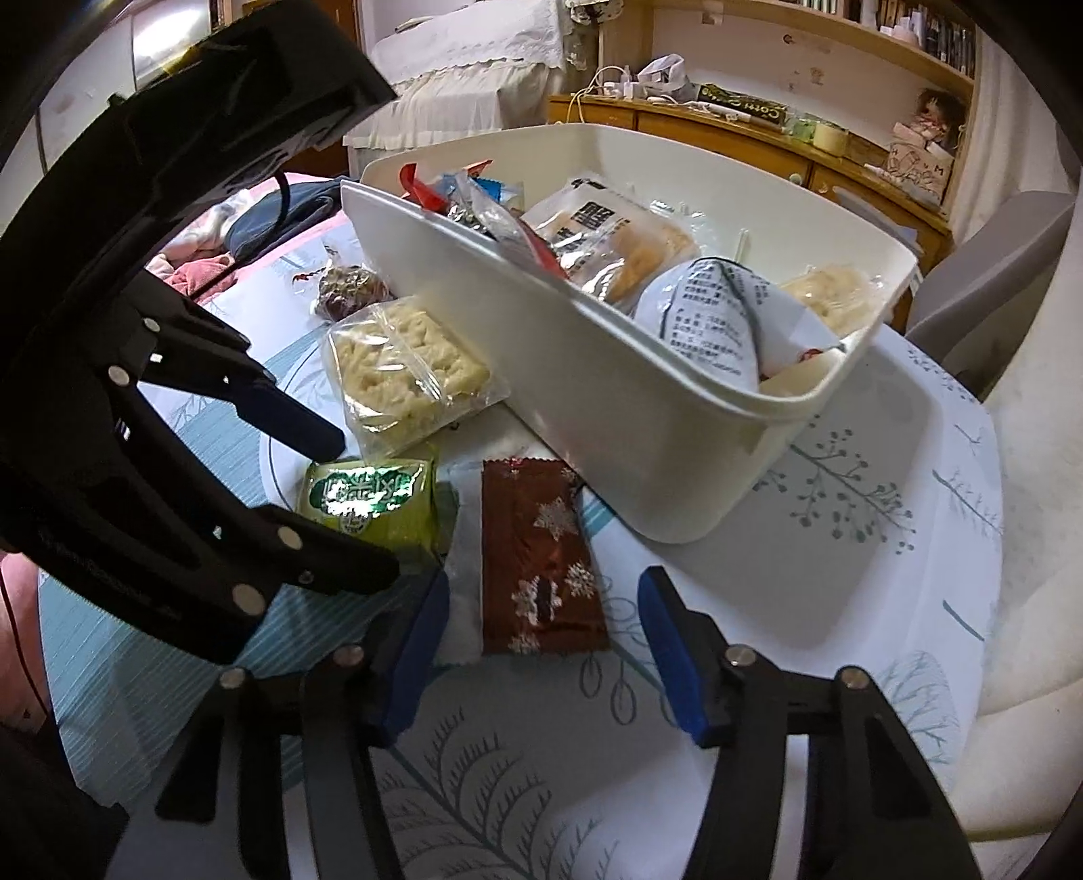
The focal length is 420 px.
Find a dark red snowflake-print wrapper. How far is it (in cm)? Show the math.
Location: (539, 585)
Opposite edges: (482, 556), (589, 556)
Size in pixels = 589 - 482 = 107 px
Physical size ≈ 3.5 cm
Depth = focal length · physical size / size in pixels = 420 · 3.5 / 107 = 13.7 cm
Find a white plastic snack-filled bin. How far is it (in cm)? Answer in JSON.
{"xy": [671, 444], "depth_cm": 10.1}
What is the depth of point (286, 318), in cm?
25.8
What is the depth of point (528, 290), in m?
0.110
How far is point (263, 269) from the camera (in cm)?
32.7
